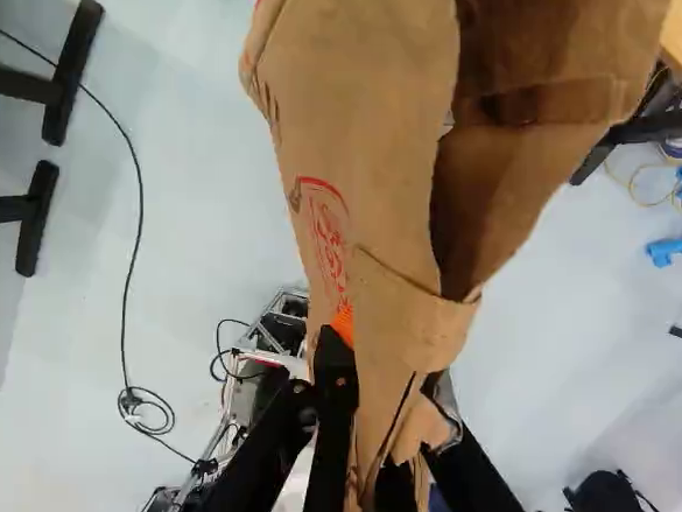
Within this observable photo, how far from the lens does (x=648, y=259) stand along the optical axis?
1180 mm

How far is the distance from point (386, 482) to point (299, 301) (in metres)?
1.063

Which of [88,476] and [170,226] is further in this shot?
[88,476]

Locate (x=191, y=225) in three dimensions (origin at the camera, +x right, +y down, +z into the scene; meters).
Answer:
(-0.668, -0.135, 1.302)

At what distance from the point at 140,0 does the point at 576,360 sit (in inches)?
97.88

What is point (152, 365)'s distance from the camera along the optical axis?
1491 mm

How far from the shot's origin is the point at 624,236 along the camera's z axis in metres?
1.167

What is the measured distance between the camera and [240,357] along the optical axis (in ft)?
2.521

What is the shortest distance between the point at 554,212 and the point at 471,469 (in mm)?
1423

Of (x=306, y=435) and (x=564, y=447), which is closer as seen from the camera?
(x=306, y=435)

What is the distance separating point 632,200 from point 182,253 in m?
2.033

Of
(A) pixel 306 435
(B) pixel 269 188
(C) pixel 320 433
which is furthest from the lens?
(B) pixel 269 188

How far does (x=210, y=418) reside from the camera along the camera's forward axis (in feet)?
5.077

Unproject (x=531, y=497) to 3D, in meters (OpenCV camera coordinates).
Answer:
(1.166, 1.485, 1.534)

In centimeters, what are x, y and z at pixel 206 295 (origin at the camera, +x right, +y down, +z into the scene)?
(-64.4, 19.3, 137.9)

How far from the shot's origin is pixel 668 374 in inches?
51.00

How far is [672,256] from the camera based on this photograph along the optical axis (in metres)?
1.166

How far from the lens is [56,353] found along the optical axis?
1515 millimetres

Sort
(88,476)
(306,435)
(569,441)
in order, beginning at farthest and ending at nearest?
(88,476)
(569,441)
(306,435)

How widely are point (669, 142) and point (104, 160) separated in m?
2.328

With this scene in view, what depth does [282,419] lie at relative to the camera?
0.356ft

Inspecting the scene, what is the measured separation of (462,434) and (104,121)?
5.385ft
